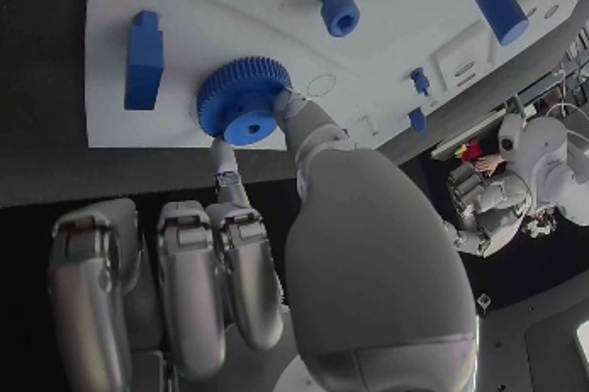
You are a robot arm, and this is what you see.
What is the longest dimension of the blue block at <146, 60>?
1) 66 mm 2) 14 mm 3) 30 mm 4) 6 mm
3

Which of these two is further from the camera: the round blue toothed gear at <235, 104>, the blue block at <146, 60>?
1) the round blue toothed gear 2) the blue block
1

